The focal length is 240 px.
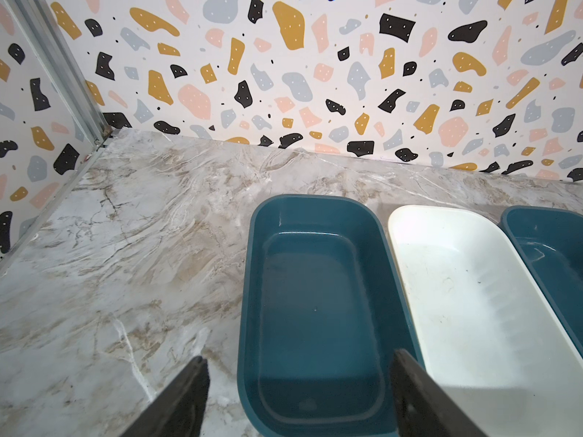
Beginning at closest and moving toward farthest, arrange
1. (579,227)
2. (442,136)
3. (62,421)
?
(62,421)
(579,227)
(442,136)

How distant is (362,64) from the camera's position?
0.403 metres

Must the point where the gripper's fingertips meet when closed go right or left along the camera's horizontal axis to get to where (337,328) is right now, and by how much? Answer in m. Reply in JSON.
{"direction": "right", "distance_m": 0.053}

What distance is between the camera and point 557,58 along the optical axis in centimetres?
38.1

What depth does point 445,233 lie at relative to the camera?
0.361 metres

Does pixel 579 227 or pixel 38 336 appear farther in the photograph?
pixel 579 227

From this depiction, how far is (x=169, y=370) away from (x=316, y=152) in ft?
1.397

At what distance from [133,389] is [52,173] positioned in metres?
0.380

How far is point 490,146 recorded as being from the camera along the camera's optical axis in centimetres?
48.9

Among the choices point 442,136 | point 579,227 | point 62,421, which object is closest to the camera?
point 62,421

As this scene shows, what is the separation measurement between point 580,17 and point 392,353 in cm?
50.6

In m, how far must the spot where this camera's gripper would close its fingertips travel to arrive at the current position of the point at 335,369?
0.197

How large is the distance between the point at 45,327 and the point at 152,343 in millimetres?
116

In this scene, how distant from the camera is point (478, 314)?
308 millimetres

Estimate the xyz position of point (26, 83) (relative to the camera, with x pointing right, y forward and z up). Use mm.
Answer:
(-388, 372, 186)

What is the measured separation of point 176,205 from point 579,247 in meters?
0.596

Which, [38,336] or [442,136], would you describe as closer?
[38,336]

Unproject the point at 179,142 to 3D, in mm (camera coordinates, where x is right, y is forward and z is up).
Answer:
(-211, 470, 132)

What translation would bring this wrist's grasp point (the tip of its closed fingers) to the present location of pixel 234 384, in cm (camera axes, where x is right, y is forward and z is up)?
(-6.0, 15.1, -10.4)

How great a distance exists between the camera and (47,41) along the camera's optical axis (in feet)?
1.227

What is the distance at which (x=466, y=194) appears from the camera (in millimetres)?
455

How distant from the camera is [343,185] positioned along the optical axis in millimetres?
441

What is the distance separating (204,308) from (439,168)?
0.496 m

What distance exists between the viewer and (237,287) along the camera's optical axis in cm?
30.7

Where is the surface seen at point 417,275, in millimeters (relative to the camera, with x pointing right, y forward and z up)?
(176, 337, -75)

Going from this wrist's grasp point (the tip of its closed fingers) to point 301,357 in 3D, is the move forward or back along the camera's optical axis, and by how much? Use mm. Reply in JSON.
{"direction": "forward", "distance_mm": 169}
